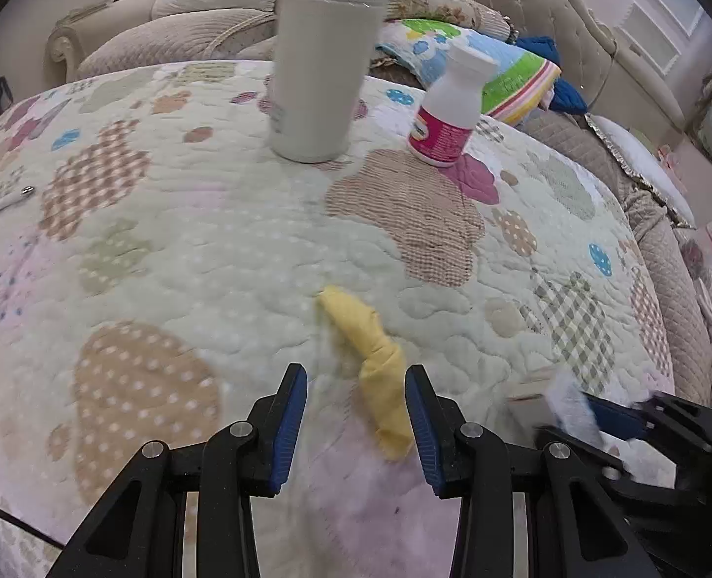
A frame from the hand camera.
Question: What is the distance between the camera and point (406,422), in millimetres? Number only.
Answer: 124

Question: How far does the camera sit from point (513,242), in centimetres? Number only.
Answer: 21.8

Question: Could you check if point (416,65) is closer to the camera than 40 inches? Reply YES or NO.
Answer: YES.

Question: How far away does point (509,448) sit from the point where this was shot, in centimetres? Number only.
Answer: 7.1

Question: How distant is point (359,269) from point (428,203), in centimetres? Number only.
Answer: 8.3

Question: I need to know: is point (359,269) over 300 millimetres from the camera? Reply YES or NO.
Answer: NO.

